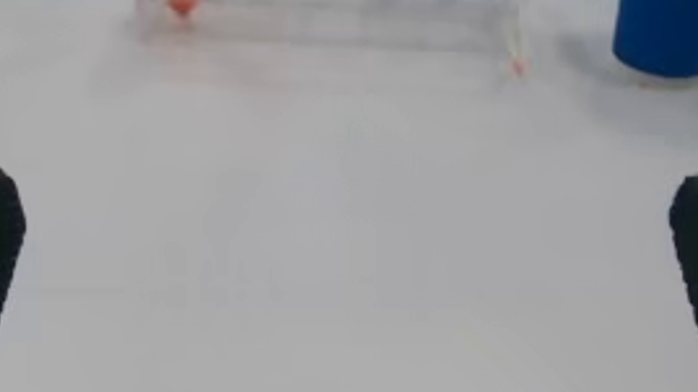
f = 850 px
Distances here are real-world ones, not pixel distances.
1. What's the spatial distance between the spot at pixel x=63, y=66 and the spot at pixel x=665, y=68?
It comes to 0.358m.
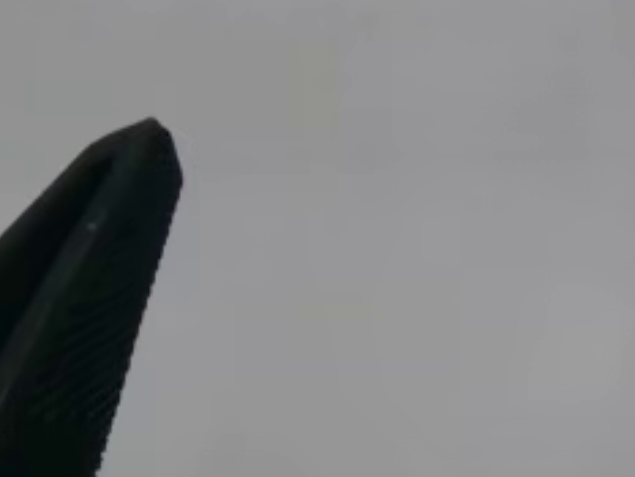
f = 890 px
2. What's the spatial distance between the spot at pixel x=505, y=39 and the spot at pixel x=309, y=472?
It comes to 0.219m.
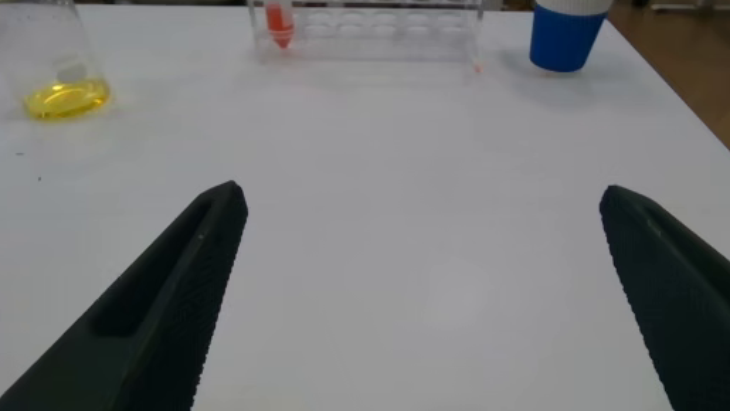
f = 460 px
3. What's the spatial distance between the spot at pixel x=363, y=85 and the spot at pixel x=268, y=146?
It comes to 0.132m.
